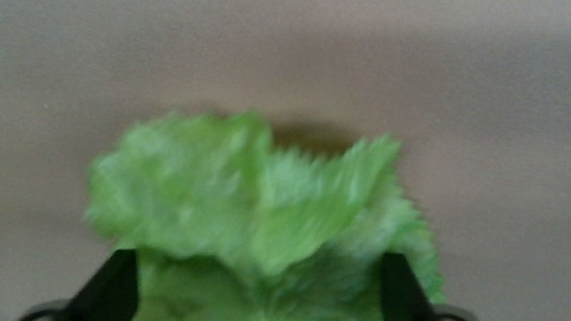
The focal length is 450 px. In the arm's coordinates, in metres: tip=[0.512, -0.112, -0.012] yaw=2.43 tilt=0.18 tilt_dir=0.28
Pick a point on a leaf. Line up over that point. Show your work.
Leaf: at (261, 252)
Spot straight below the gripper: (262, 265)
Error right in the picture: about 0.006 m
Error up in the picture: about 0.028 m
Picture right, in the arm's axes = (cos(yaw), sin(yaw)) = (cos(2.43), sin(2.43)) = (-0.757, 0.653)
Picture up, in the arm's axes = (-sin(yaw), cos(yaw)) = (-0.653, -0.757)
Move = error right * picture right + error up * picture up = 0.006 * (-0.757, 0.653) + 0.028 * (-0.653, -0.757) = (-0.023, -0.017) m
Target = tip + move = (0.512, -0.112) + (-0.023, -0.017) = (0.489, -0.129) m
Length of the move = sqrt((-0.023)^2 + (-0.017)^2) = 0.029 m
Lined up before the move (within 0.02 m)? 0.029 >= 0.02, so no
